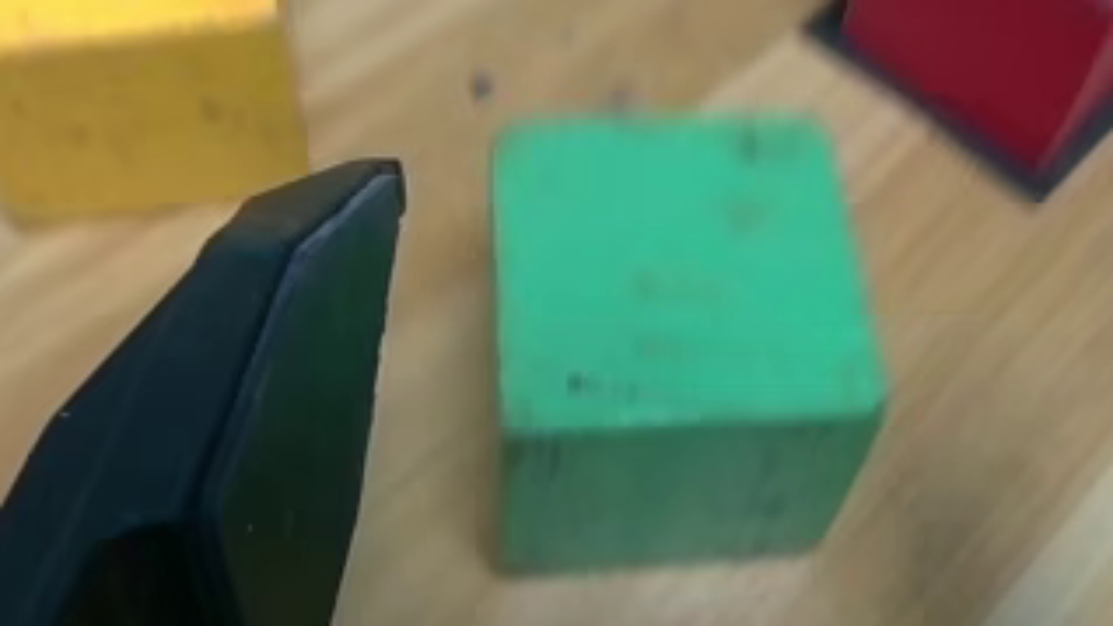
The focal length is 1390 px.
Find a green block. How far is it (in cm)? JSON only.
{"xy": [687, 347], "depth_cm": 14.0}
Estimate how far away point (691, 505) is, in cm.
15.1
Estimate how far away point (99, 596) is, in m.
0.073
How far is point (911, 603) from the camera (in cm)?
16.6
